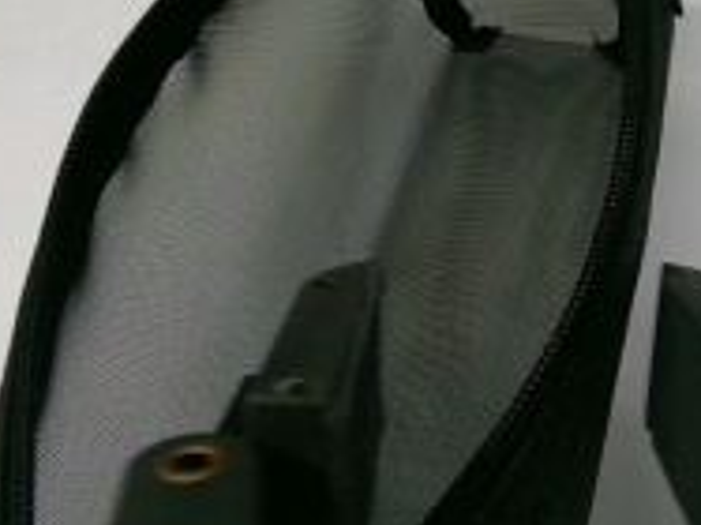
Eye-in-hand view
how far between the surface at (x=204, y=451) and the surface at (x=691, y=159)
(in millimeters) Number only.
156
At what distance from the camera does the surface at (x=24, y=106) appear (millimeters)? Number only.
264
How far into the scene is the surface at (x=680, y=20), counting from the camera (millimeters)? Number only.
213
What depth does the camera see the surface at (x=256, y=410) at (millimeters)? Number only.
73
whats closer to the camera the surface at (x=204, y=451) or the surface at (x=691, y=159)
surface at (x=204, y=451)
